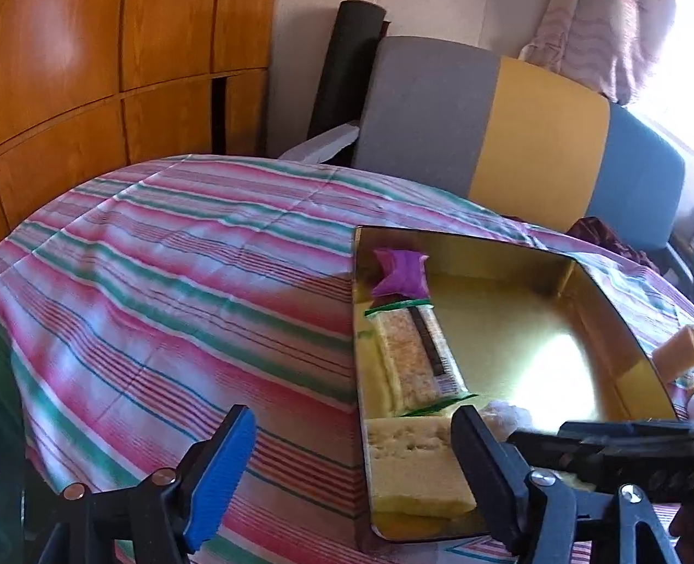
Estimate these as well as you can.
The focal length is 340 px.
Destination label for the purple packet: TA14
Tell me the distance from the viewpoint to pixel x=348, y=235. A rough figure will do.
41 centimeters

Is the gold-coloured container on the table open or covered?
The container is open, with its contents exposed.

Check whether the distance from the camera to the wrapped snack bar at x=418, y=355 is below 10 centimeters. Answer yes or no.
No

What is the range offset of the striped cloth at x=169, y=275 behind the pale cake slab at x=415, y=464? A rough figure will do.
16 centimeters

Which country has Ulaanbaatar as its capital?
Mongolia

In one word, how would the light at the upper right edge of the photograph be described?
Bright

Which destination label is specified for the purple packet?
TA14

Give the depth of the purple packet at x=398, y=271 relative to the camera. A rough figure will do.
31 centimeters

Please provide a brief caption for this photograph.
Robot grippers near a tray of packaged snacks

